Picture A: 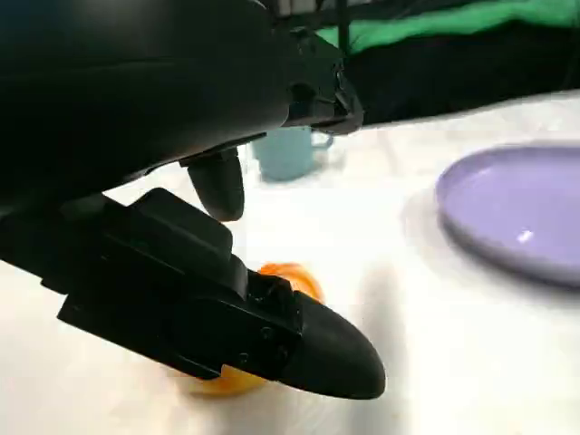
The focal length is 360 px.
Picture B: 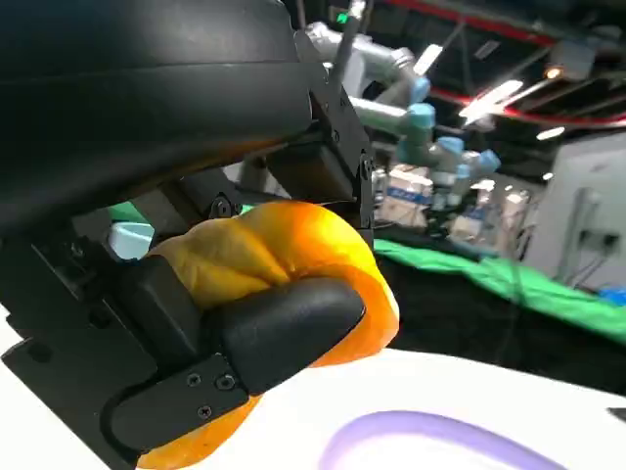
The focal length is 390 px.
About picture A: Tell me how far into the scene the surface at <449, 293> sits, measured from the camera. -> The camera is 24.3 cm from the surface at <449, 293>.
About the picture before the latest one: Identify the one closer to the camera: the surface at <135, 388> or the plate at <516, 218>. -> Looks like the surface at <135, 388>.
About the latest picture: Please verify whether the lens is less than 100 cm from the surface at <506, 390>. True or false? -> true
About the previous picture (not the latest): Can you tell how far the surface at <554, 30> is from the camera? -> Maybe 62.7 cm.
